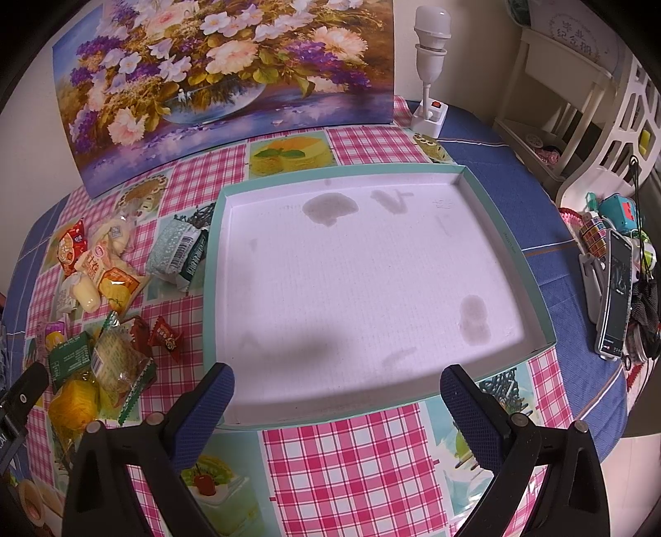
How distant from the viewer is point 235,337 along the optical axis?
0.654 ft

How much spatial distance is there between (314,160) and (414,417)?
0.310 metres

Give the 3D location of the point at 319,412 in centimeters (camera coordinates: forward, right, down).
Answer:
(17.5, -1.1, 9.2)

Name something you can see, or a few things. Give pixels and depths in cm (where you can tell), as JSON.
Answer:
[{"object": "shallow teal box", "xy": [506, 247], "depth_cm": 22.4}, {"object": "white lamp", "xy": [430, 65]}, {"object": "phone", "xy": [616, 297]}]

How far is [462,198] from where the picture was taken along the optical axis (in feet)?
0.895

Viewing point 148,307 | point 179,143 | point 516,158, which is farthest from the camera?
point 516,158

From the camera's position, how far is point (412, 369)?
18.9 centimetres

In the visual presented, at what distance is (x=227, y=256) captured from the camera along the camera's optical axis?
0.232 meters

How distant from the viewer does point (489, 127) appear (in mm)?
385

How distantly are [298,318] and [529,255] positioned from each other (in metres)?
0.278

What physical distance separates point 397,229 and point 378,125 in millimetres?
234

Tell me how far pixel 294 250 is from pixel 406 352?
0.136 meters

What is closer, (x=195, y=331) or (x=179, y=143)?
(x=195, y=331)

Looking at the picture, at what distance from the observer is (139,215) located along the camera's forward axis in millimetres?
270

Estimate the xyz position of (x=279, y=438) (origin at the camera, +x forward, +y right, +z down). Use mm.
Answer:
(167, -42, 112)

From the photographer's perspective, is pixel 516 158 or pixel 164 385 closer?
pixel 164 385

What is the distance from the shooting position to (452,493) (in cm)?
13.8

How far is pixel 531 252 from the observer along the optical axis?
0.243m
